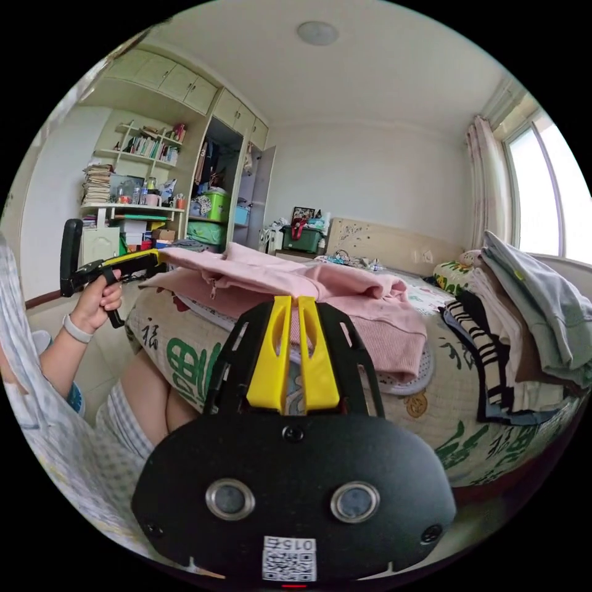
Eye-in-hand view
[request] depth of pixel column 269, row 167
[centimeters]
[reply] 252.8
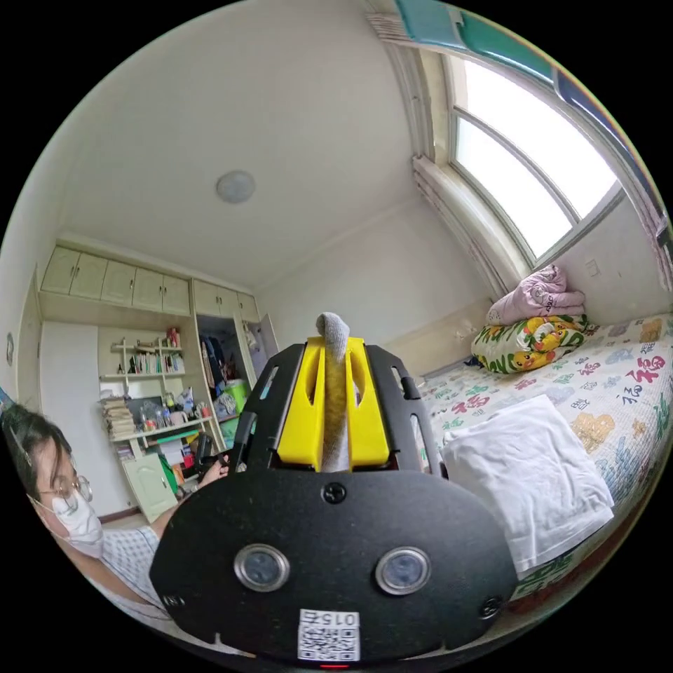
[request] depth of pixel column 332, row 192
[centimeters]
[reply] 222.4
